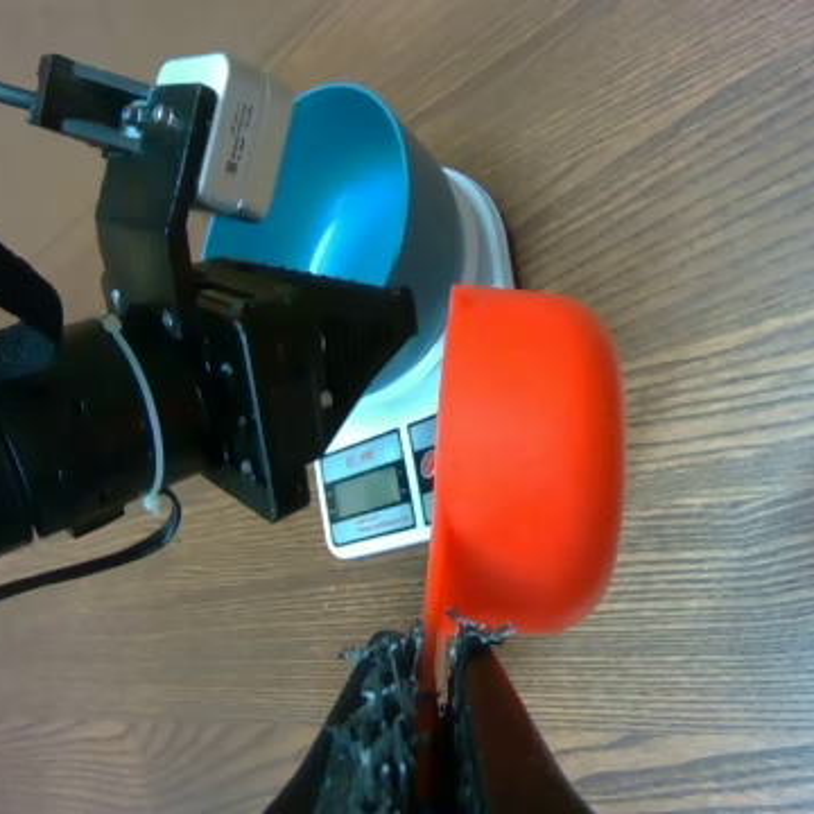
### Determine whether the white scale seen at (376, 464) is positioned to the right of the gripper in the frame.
No

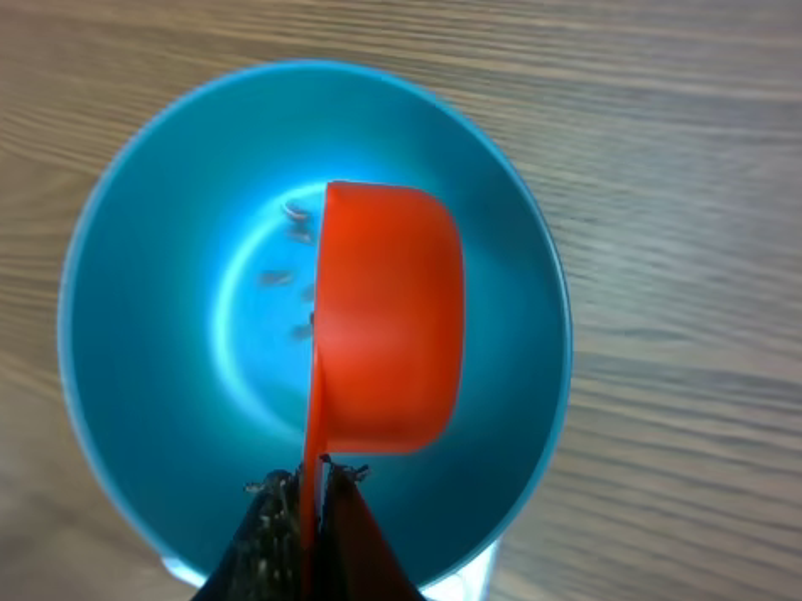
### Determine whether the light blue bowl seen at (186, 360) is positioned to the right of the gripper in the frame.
No

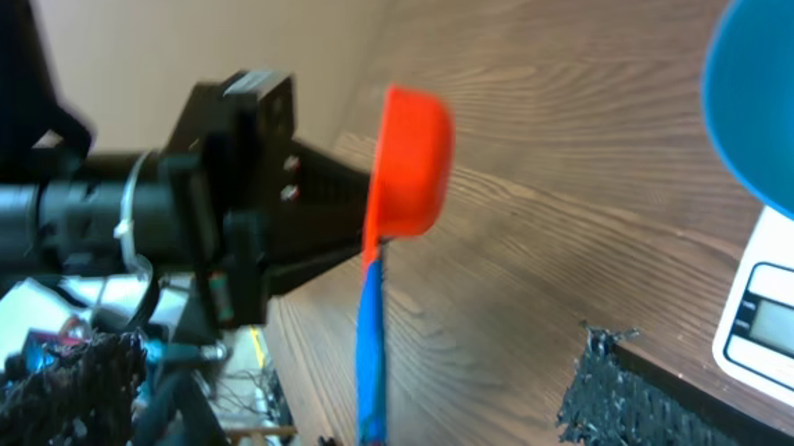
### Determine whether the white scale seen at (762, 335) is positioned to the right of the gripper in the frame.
Yes

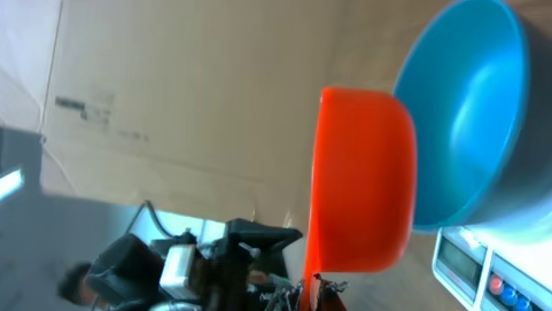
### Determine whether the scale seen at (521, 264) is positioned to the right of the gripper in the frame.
Yes

